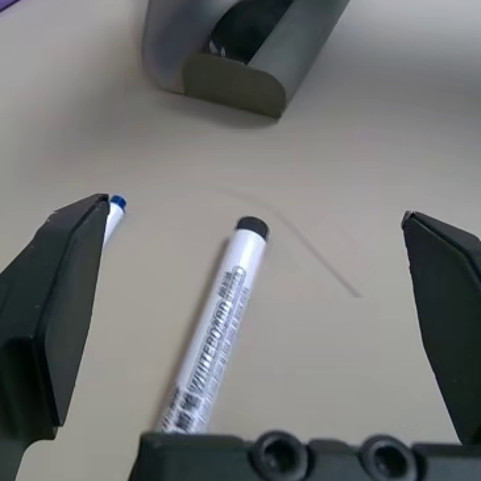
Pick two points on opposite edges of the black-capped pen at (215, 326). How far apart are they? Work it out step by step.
True size ~ 1.5 cm
Edges: (197, 320), (236, 334)
Size in the image = sqrt((236 - 197)**2 + (334 - 320)**2) = 41 px
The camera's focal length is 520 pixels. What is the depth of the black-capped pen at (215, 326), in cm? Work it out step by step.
Distance from the camera = focal length * true size / size in the image = 520 * 1.5 / 41 = 19.0 cm
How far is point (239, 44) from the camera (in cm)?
28.6
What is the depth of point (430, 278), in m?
0.111
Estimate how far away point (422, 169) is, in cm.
24.9
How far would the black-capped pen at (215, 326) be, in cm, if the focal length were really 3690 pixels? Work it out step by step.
Distance from the camera = focal length * true size / size in the image = 3690 * 1.5 / 41 = 135.0 cm
